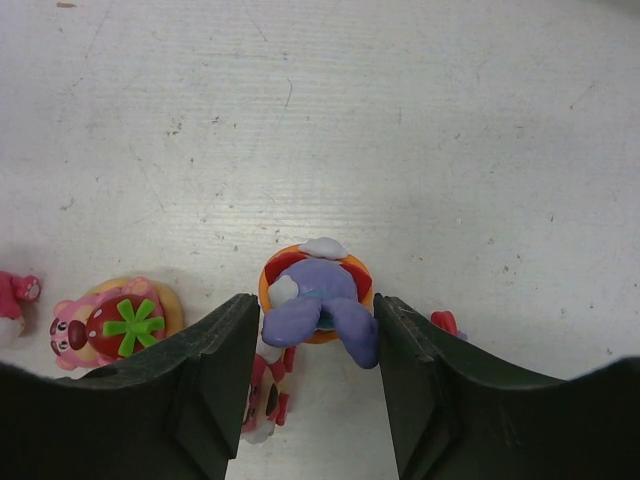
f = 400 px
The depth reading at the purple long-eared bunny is 15 cm.
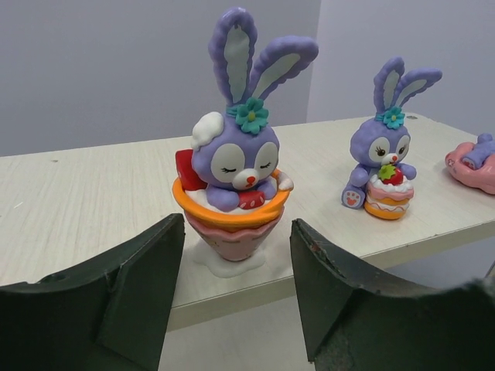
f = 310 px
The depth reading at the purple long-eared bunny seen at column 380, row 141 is 17 cm.
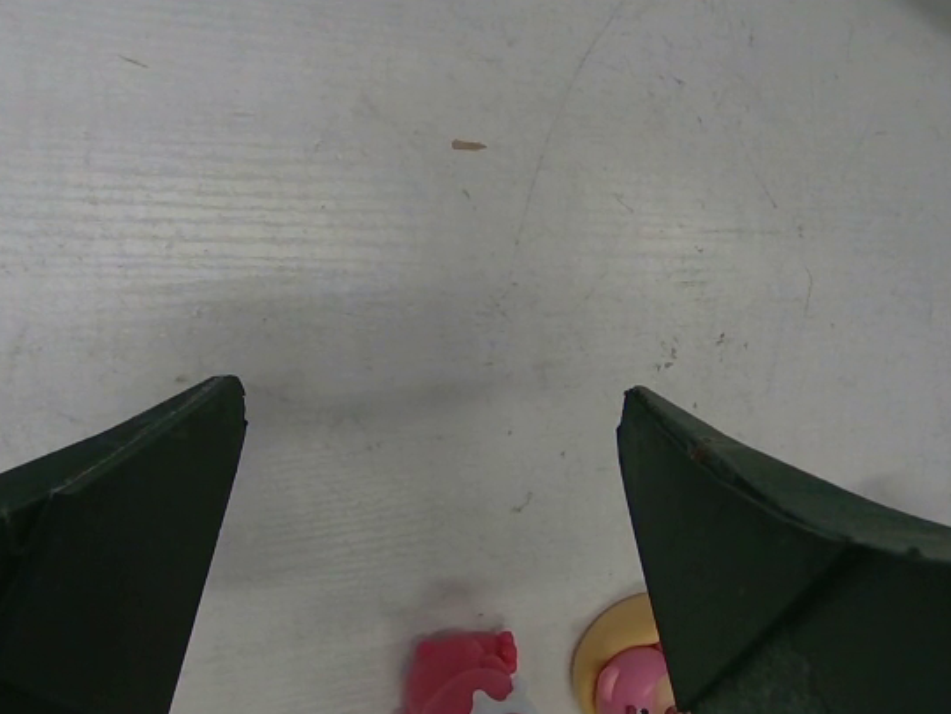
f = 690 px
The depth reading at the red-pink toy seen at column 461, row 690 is 21 cm.
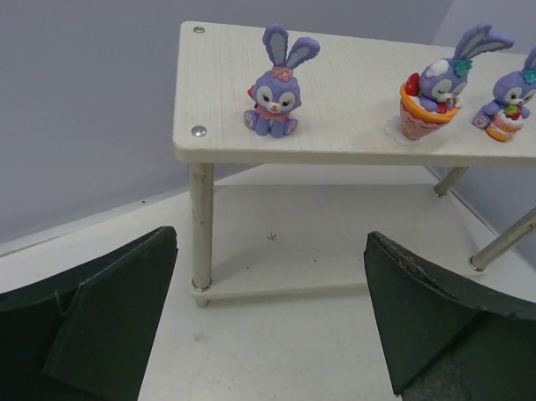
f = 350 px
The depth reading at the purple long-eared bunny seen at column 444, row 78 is 26 cm.
